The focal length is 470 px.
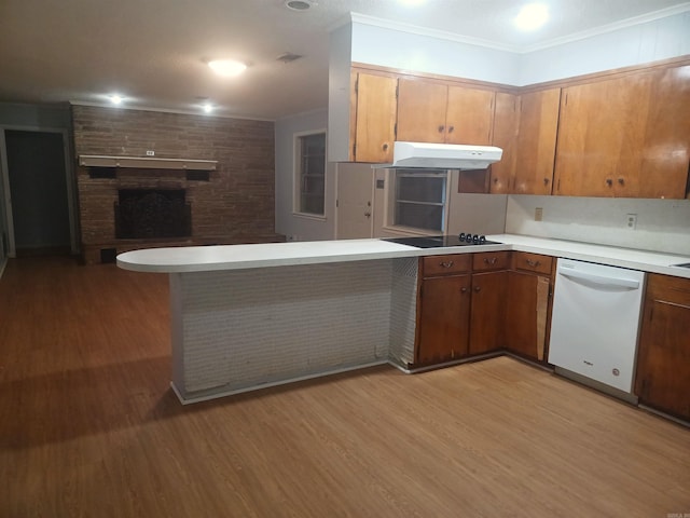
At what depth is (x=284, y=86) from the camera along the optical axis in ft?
17.6

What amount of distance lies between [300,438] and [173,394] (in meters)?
0.95

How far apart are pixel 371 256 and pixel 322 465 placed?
1274 millimetres

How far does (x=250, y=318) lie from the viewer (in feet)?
9.65

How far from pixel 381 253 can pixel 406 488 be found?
4.61 ft

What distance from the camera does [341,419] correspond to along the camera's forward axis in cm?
266

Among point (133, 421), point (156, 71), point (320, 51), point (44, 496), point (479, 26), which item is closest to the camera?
point (44, 496)

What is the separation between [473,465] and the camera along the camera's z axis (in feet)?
7.39

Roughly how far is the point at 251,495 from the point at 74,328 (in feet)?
9.53

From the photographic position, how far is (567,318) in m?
3.18

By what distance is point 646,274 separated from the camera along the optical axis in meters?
2.75

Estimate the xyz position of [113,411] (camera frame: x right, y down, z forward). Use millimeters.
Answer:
(-1318, 869, 2697)

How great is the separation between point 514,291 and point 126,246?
5.86 m

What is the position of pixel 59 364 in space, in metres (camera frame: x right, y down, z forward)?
(-2.02, 0.75, 3.36)

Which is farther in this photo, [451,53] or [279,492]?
[451,53]

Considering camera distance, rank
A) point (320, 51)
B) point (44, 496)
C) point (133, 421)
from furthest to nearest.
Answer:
point (320, 51) > point (133, 421) > point (44, 496)

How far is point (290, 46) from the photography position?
3.70 meters

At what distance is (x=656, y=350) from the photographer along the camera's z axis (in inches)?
107

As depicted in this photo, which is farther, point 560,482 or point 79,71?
point 79,71

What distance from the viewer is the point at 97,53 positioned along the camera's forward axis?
13.4ft

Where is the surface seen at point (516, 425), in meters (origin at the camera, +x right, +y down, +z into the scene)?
(0.96, 0.93, 2.64)

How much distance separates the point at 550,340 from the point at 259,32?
299 cm
